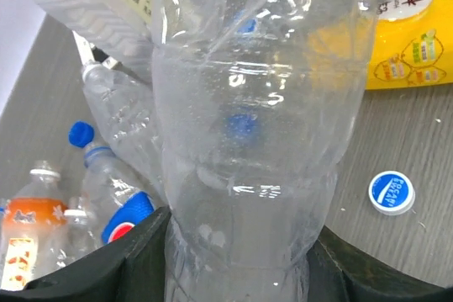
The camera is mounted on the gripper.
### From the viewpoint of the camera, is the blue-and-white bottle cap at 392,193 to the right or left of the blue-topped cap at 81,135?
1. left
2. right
2.

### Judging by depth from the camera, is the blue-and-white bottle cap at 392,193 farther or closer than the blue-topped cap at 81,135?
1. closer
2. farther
1.

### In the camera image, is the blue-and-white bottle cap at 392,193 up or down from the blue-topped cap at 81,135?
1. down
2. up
1.

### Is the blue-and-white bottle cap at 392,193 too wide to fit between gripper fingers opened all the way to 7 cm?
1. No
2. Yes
1.

